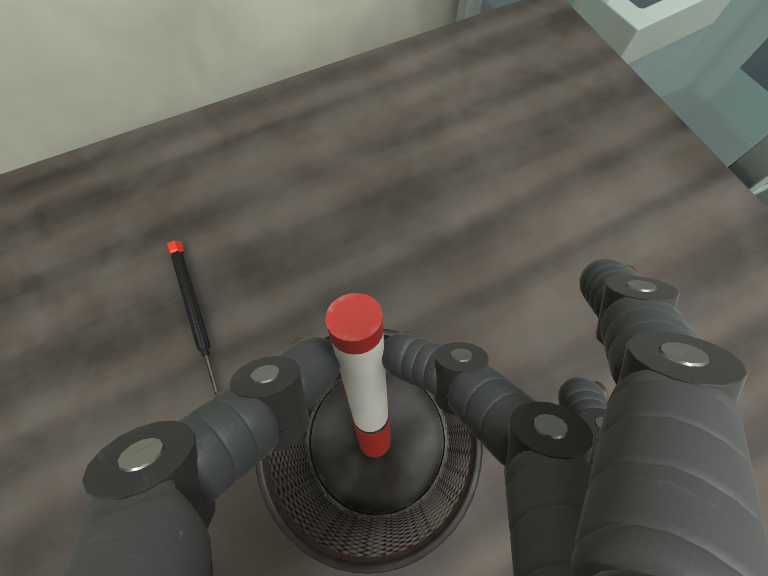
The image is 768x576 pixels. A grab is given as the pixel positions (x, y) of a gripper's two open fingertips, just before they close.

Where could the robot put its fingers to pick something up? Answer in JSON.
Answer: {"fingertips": [[173, 323], [218, 305]]}

